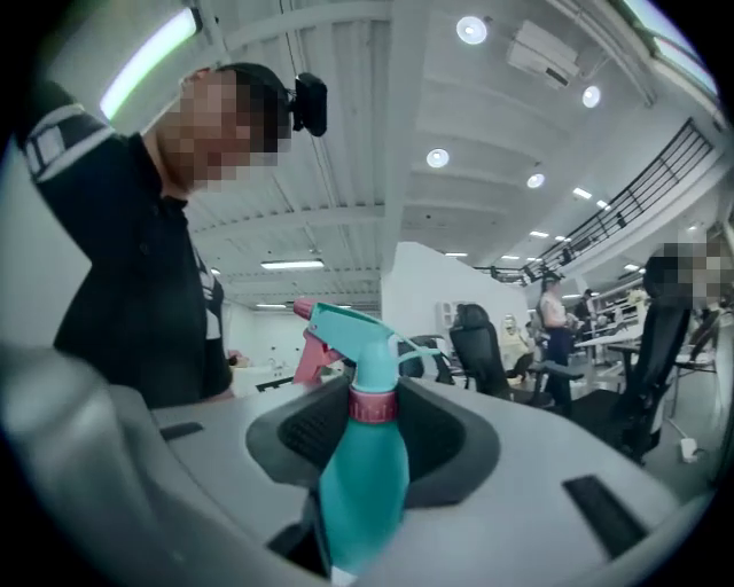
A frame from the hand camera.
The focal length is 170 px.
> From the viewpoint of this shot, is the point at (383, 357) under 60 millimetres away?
Nope
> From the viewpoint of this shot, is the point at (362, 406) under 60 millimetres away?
Nope
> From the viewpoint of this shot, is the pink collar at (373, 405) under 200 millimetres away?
Yep
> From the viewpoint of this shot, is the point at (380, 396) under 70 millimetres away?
Nope
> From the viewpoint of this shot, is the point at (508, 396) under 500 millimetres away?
Nope
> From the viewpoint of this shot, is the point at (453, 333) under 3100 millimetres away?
Yep
